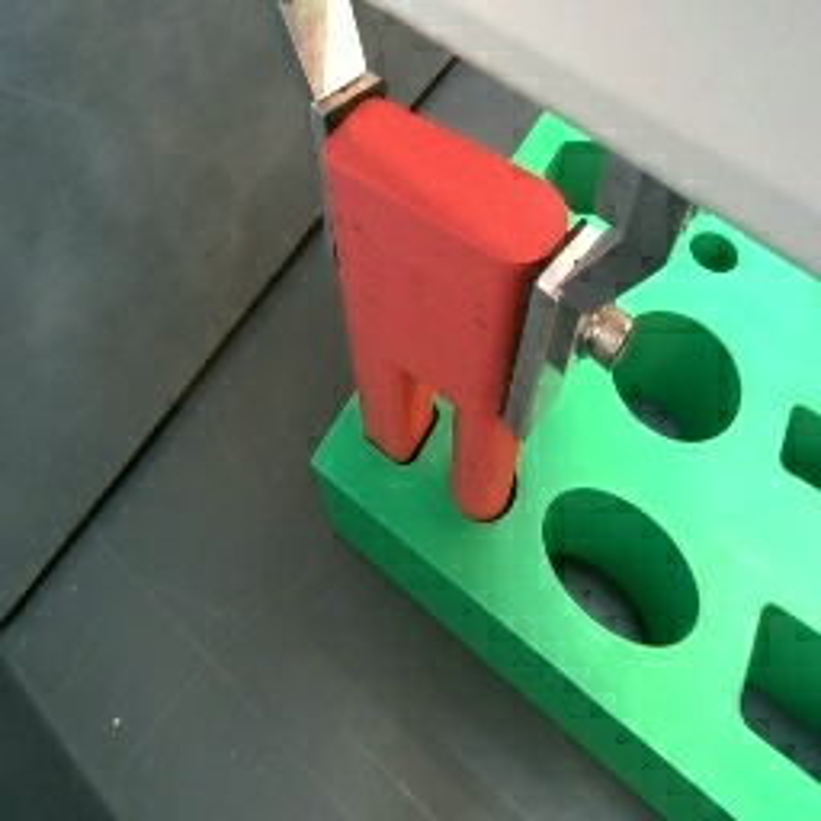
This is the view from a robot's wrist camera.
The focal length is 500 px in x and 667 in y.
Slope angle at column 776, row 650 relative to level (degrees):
87
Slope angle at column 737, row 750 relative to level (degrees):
0
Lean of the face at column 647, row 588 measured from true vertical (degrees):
3
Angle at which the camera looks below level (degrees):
55
